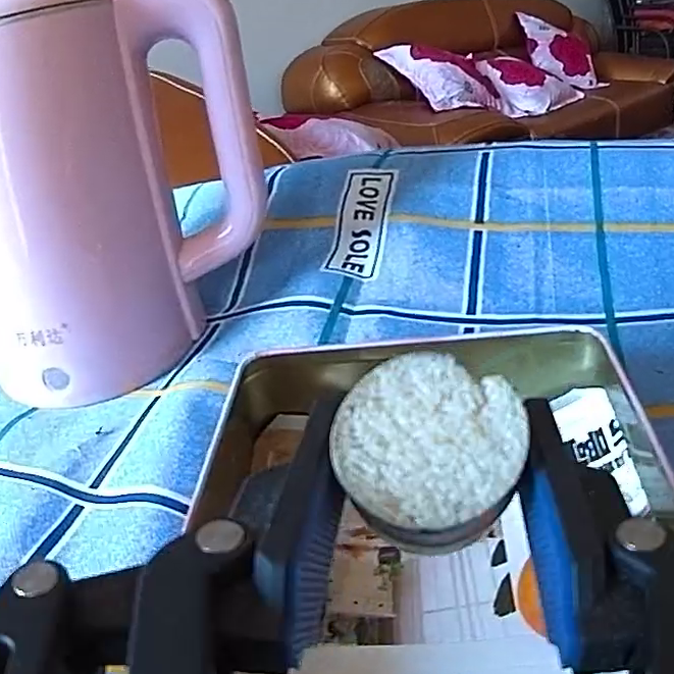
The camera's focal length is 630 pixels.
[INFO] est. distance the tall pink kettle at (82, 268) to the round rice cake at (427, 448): 25.4 cm
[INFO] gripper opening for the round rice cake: 3.2 cm
